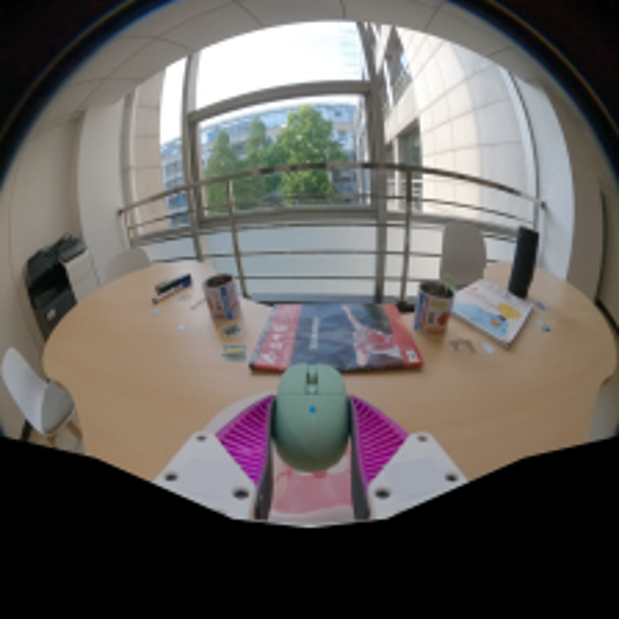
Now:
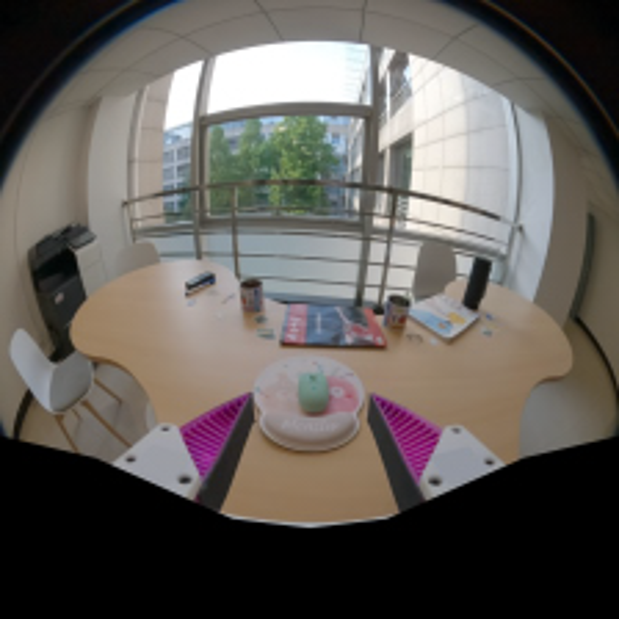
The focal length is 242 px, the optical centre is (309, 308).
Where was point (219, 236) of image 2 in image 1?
[219, 236]
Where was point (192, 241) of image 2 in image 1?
[191, 244]
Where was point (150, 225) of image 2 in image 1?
[147, 231]
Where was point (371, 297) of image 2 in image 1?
[392, 291]
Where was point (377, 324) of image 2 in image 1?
[405, 329]
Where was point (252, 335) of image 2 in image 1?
[216, 355]
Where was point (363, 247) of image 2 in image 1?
[379, 235]
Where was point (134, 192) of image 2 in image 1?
[131, 199]
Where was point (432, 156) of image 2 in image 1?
[441, 139]
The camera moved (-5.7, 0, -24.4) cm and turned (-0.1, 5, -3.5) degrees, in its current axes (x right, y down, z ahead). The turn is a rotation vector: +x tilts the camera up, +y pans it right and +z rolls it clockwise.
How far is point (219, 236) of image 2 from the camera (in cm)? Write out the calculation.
In image 1: (219, 236)
Lens distortion: too large to triangulate
Estimated depth ≈ 206.5 cm
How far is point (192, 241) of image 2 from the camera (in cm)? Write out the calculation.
In image 1: (191, 244)
Lens distortion: too large to triangulate
Estimated depth ≈ 210.9 cm
